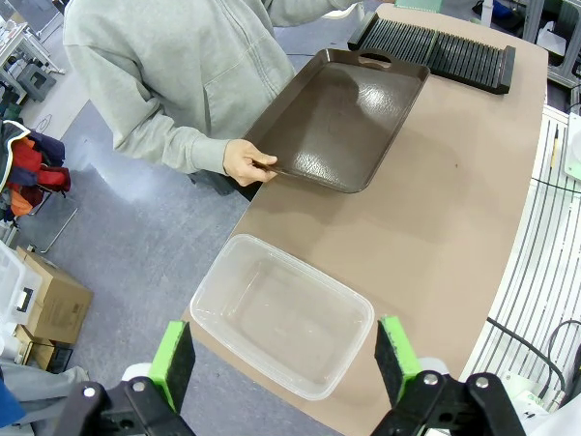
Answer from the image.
Operator: Depth of the box at (281, 315) from the viewer?
A: 724 mm B: 466 mm
Robot: A
Operator: Give me the depth of pixel (81, 126).
A: 5245 mm B: 2647 mm C: 20589 mm D: 10392 mm
Robot: B
Operator: Pixel (41, 296) vs pixel (421, 264): is the first one farther from the camera?
A: Yes B: No
Robot: A
Operator: Does pixel (153, 86) appear deeper in the image than pixel (447, 33)?
A: Yes B: No
Robot: B
Operator: Measure the straight-line distance from the box at (281, 315) to pixel (421, 264).
A: 150 mm B: 314 mm
Robot: B
Operator: I need to know: is pixel (383, 172) over 400 mm from the camera?
A: No B: Yes
Robot: B
